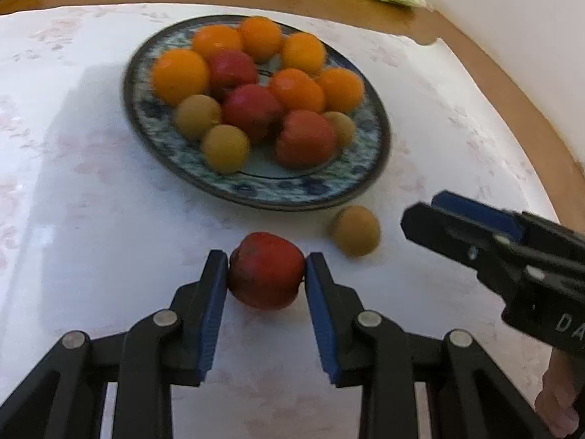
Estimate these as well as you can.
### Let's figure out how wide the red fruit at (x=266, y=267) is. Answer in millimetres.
about 28 millimetres

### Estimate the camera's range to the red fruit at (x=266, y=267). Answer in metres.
about 0.109 metres

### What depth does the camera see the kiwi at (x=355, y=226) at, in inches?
about 5.8 inches

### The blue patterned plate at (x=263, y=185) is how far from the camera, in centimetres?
about 16.1 centimetres

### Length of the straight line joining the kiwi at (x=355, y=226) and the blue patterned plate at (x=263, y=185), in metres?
about 0.052 metres

